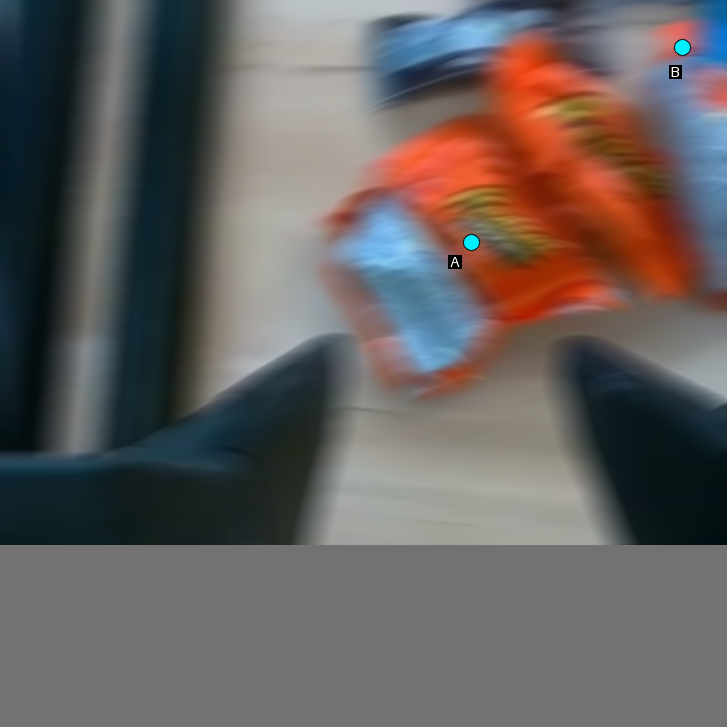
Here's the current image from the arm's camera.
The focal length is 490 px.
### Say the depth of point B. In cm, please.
12.5

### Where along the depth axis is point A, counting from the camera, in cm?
14.9

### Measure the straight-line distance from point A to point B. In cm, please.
7.9

